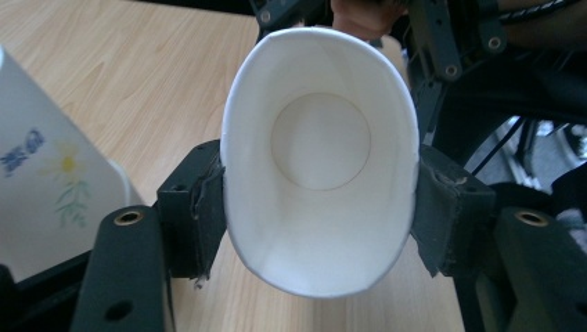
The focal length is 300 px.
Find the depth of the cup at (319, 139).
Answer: I'd estimate 13.0 centimeters.
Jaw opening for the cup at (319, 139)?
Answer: Maybe 5.9 centimeters.
